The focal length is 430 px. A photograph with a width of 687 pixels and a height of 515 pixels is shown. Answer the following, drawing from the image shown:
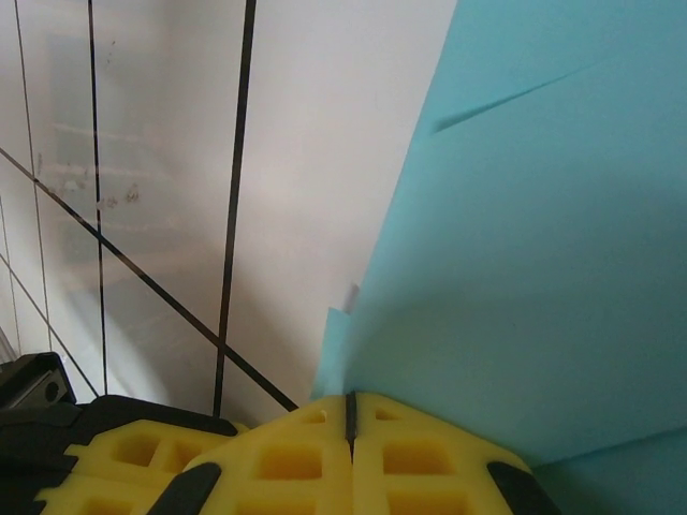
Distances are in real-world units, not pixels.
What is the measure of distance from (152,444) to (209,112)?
0.298 feet

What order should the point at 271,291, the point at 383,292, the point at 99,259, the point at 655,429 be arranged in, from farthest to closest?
1. the point at 99,259
2. the point at 271,291
3. the point at 383,292
4. the point at 655,429

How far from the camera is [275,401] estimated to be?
11.9 centimetres

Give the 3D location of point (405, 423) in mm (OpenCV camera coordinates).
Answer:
(11, 29, 75)

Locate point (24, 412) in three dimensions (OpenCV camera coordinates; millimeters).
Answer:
(-82, 39, 108)

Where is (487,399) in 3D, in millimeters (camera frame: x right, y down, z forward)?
(24, 23, 71)

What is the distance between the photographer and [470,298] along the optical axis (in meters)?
0.071

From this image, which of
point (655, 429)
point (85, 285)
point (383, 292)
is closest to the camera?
point (655, 429)

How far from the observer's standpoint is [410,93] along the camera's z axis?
7.5 cm

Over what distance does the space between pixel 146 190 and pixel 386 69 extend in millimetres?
108

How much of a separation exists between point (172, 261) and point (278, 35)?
8.6cm

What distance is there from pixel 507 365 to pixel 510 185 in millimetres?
29

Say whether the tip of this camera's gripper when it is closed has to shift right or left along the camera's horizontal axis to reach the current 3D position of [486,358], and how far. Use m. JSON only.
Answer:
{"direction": "right", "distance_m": 0.022}

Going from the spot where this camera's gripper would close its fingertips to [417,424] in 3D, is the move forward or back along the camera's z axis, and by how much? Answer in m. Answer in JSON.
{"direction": "back", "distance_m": 0.018}

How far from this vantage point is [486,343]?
0.070 metres

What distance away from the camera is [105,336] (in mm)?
210

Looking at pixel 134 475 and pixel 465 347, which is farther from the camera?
pixel 134 475

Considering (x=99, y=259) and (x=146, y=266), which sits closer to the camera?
(x=146, y=266)

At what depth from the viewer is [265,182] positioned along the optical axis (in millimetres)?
106

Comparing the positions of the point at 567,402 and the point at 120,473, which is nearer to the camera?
the point at 567,402

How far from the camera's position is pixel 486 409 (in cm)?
7.2

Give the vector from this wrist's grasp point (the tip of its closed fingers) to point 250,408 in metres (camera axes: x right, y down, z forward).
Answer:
(-0.030, 0.010, 0.035)

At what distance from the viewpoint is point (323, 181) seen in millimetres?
92

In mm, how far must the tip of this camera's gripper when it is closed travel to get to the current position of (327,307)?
25

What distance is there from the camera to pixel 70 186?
0.208m

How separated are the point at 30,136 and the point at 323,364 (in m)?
0.240

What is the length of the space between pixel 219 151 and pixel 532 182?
8.5 cm
